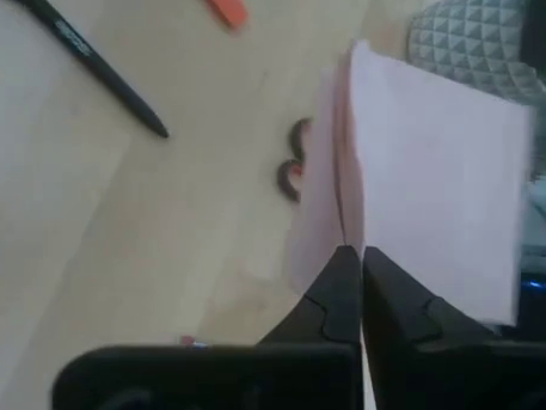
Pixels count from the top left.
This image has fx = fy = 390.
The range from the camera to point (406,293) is 7.3 centimetres.
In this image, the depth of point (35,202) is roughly 22.2 centimetres.
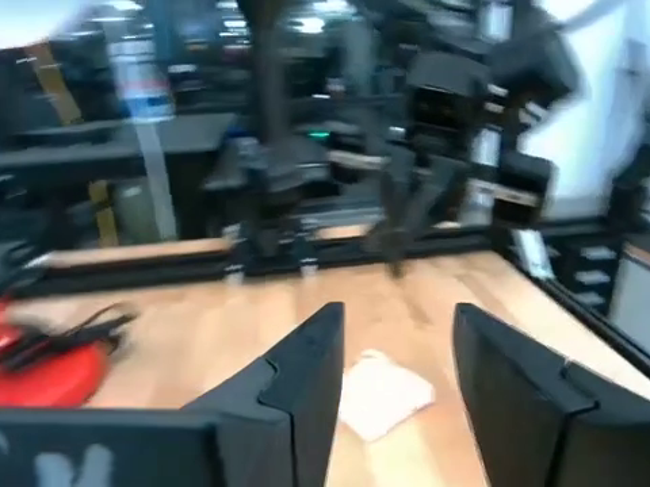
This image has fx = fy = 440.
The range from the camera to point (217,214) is 98.5 centimetres.
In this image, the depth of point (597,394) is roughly 5.9 centimetres.
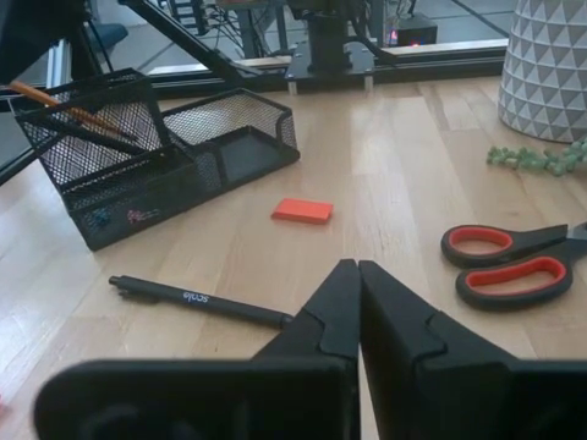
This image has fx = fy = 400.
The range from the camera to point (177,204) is 34.8 centimetres.
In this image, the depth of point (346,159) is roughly 39.4 centimetres.
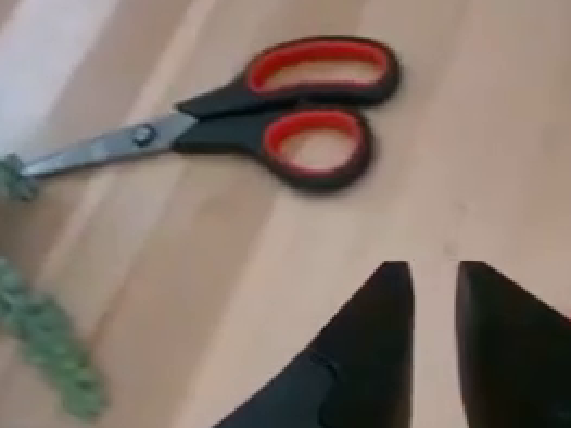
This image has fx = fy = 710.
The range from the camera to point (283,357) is 25.9 centimetres.
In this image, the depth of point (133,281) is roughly 29.5 centimetres.
